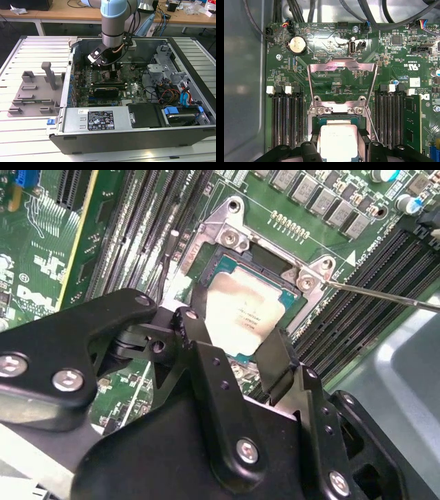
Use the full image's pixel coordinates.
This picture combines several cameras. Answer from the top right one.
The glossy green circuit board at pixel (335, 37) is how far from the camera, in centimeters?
The depth is 16.8 cm.

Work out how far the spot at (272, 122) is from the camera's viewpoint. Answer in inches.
Depth: 6.4 in.

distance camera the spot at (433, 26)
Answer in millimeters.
Maybe 169 mm.

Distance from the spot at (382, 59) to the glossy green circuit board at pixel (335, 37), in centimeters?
Just about 6.5 cm.

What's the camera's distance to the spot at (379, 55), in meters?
0.167 m, roughly.

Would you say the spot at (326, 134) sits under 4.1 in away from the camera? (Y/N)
N

